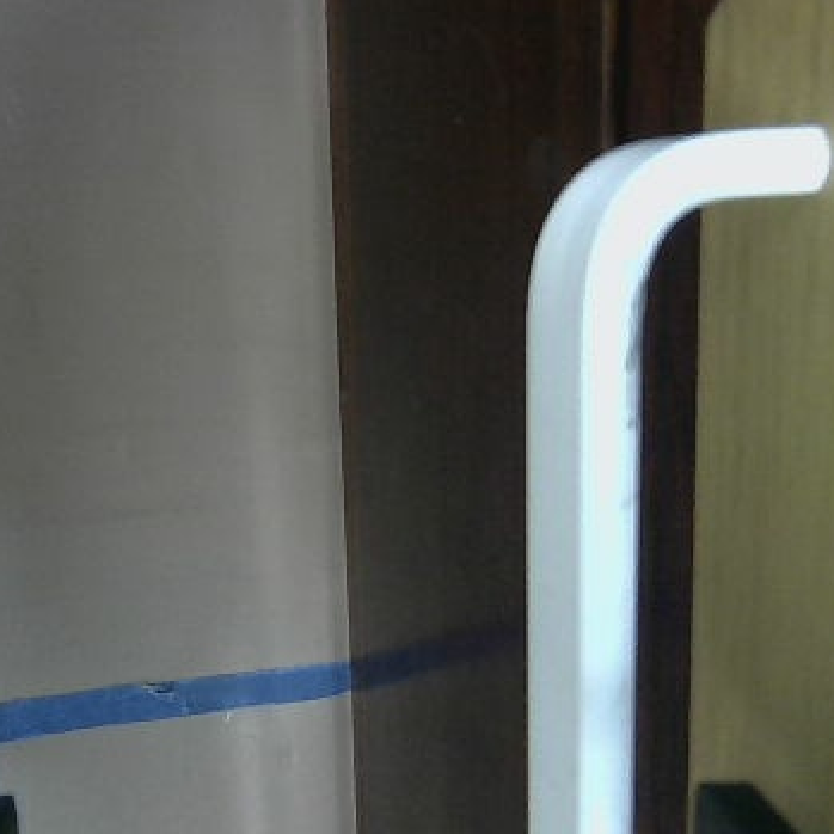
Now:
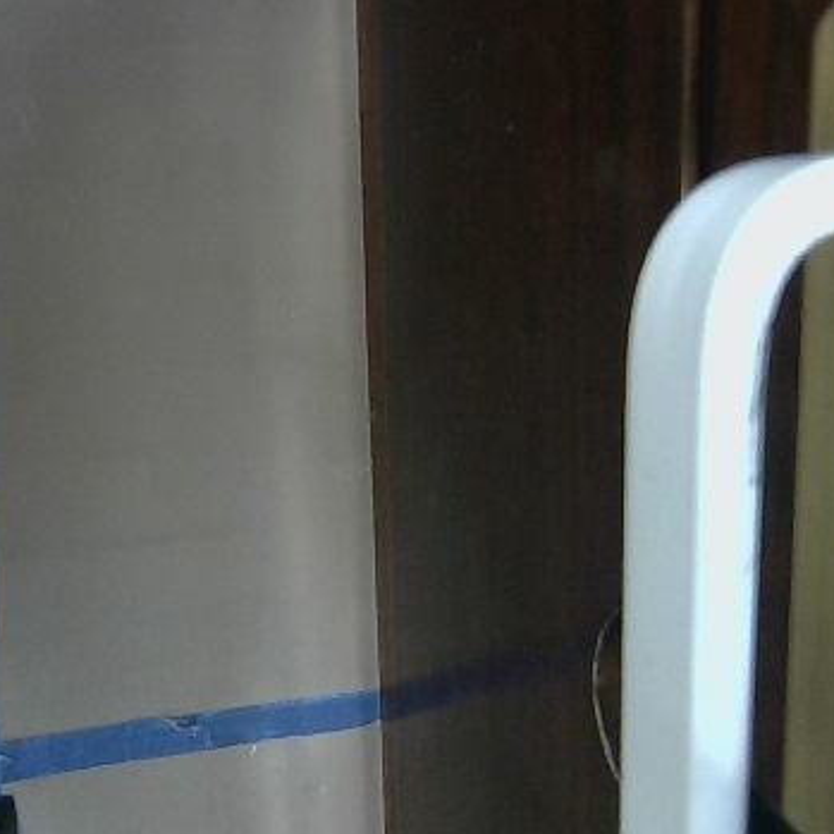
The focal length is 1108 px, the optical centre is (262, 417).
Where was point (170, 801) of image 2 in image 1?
[148, 765]
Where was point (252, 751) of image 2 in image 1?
[226, 718]
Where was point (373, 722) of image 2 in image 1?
[344, 692]
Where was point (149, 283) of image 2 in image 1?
[128, 269]
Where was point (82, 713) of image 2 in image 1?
[63, 678]
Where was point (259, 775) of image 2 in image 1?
[233, 741]
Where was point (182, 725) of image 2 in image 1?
[160, 691]
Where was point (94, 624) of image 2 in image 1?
[75, 594]
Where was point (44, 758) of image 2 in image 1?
[26, 720]
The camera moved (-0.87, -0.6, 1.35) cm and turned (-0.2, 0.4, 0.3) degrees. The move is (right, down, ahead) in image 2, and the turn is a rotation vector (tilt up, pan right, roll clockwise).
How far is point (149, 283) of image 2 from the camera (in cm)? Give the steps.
In image 1: (128, 269)
Lens distortion: small
With the camera's turn undone = (128, 269) rotated by (0.2, -0.4, -0.3) degrees = (119, 266)
Parallax in x = 119 - 149 = -30 px
Pixels from centre = 119 - 262 = -143 px
Depth = (focal length * move right - pixels from centre * move ahead) / parallax = (1108 * (-0.87) - (-143) * 1.35) / (-30) = (-963.96 - (-193.05)) / (-30) = -770.91 / (-30) = 25.7 cm
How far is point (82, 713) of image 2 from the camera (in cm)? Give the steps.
In image 1: (63, 678)
Lens distortion: small
With the camera's turn undone = (63, 678) rotated by (0.2, -0.4, -0.3) degrees = (57, 675)
Parallax in y = 675 - 713 = -38 px
Pixels from centre = 675 - 417 = 258 px
Depth = (focal length * move down - pixels from centre * move ahead) / parallax = (1108 * (-0.6) - 258 * 1.35) / (-38) = (-664.8 - 348.3) / (-38) = -1013.1 / (-38) = 26.7 cm
